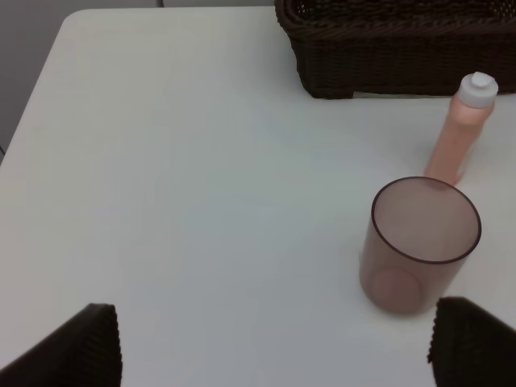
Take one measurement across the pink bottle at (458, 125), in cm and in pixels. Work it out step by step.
Real span ≈ 3.0 cm
Opposite edges: (445, 119), (479, 135)
Span in pixels = √((479 - 445)² + (135 - 119)²) = 38 px
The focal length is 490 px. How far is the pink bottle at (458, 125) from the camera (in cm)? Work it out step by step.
Distance from the camera = focal length × real span / span in pixels = 490 × 3.0 / 38 = 38.7 cm
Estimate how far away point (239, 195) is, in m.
0.47
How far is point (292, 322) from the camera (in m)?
0.38
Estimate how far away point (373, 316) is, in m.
0.38
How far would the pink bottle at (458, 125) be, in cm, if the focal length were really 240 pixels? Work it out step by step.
Distance from the camera = focal length × real span / span in pixels = 240 × 3.0 / 38 = 18.9 cm
